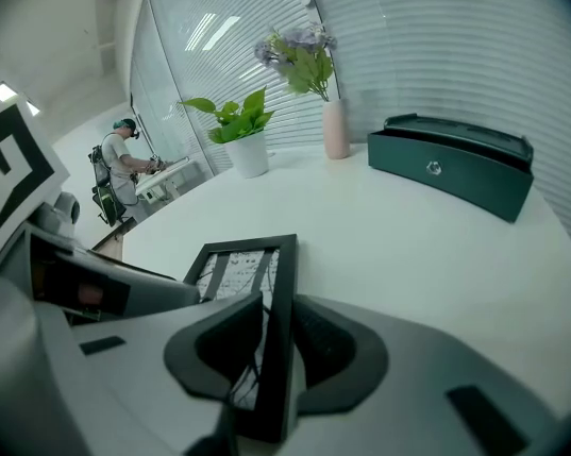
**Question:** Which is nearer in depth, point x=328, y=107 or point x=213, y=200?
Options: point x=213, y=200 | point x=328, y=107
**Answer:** point x=328, y=107

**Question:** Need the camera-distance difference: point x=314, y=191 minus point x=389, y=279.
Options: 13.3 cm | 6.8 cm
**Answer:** 13.3 cm

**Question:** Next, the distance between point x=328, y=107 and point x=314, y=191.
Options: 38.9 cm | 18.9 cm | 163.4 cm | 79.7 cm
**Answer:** 18.9 cm

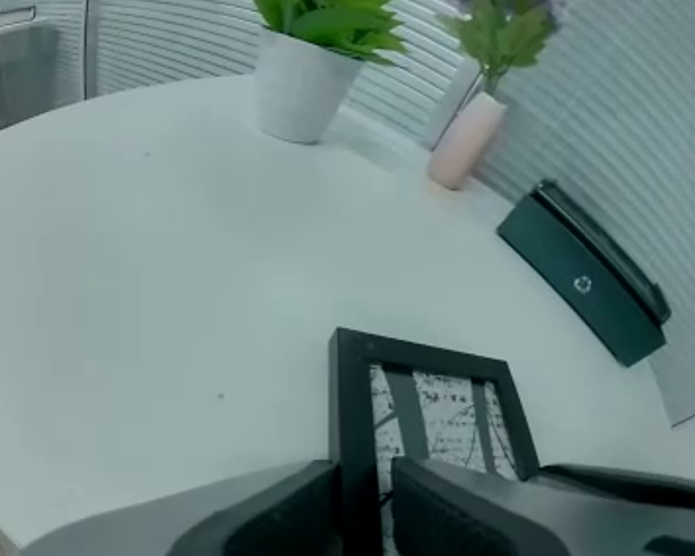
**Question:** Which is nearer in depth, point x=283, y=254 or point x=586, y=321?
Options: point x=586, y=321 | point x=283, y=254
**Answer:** point x=283, y=254

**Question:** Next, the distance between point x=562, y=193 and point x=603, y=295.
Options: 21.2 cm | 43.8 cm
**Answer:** 21.2 cm

